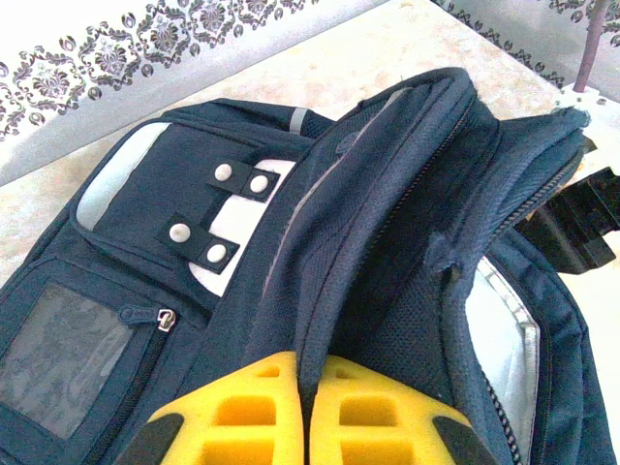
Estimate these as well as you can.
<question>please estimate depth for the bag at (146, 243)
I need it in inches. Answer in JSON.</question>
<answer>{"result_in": 10.8}</answer>
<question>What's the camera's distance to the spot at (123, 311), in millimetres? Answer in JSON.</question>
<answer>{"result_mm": 260}</answer>
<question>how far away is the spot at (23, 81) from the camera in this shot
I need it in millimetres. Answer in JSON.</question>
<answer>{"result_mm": 337}</answer>
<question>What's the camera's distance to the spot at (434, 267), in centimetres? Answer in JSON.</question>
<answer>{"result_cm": 8.2}</answer>
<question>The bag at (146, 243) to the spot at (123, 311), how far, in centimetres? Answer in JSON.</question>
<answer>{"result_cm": 5.0}</answer>
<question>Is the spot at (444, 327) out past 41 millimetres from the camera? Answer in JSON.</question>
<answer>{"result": true}</answer>
